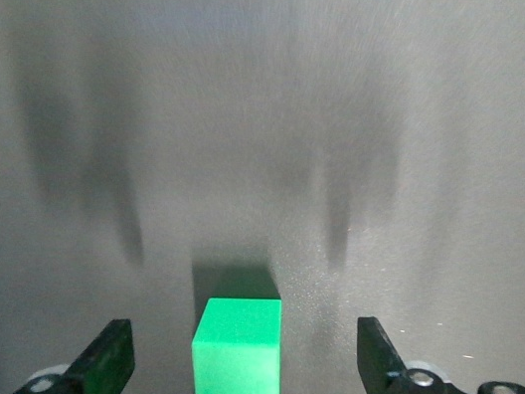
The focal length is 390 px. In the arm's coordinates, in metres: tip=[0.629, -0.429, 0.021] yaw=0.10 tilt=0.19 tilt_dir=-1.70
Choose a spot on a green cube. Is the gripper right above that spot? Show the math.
Green cube: pixel (238, 355)
Spot straight below the gripper: (246, 344)
Gap right in the image ≈ -0.001 m
Gap up in the image ≈ 0.006 m (as if seen from straight overhead; perspective puts the point's pixel below the landing spot)
Image right, in the arm's axes = (cos(yaw), sin(yaw)) = (cos(0.10), sin(0.10)) = (0.995, 0.100)
Image up, in the arm's axes = (-sin(yaw), cos(yaw)) = (-0.100, 0.995)
Move = gap right × image right + gap up × image up = -0.001 × (0.995, 0.100) + 0.006 × (-0.100, 0.995) = (-0.002, 0.006) m
Target = tip + move = (0.629, -0.429) + (-0.002, 0.006) = (0.627, -0.423) m
Length of the move = √((-0.002)² + 0.006²) = 0.006 m
Lined up (within 0.02 m)? 0.006 < 0.02, so yes
